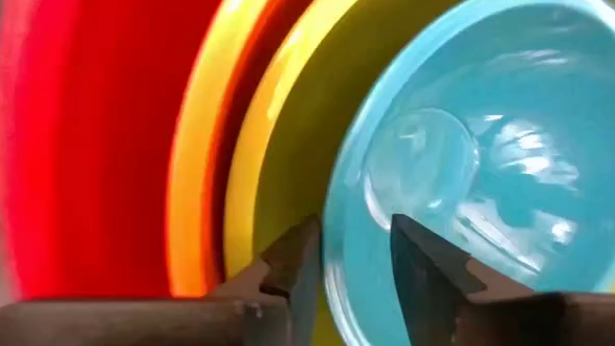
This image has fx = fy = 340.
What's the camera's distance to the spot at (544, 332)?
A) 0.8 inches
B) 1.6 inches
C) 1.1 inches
B) 1.6 inches
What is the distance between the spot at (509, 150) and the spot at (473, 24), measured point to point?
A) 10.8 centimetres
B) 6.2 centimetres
B) 6.2 centimetres
